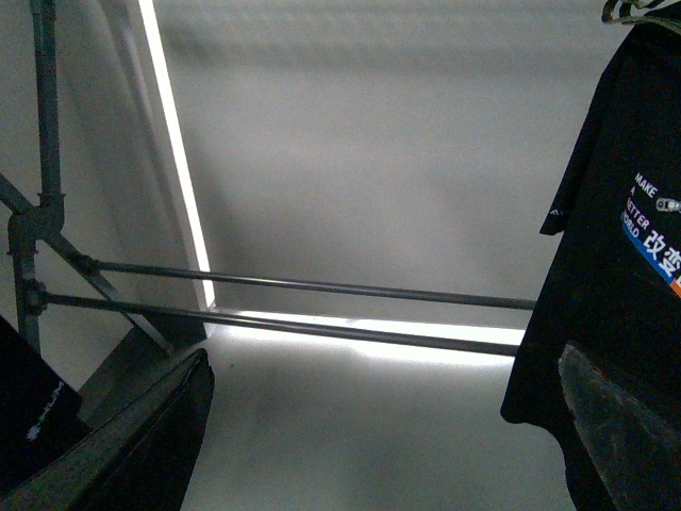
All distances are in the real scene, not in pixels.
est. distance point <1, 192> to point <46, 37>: 415 mm
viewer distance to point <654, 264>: 535 mm
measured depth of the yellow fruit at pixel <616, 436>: Not in frame
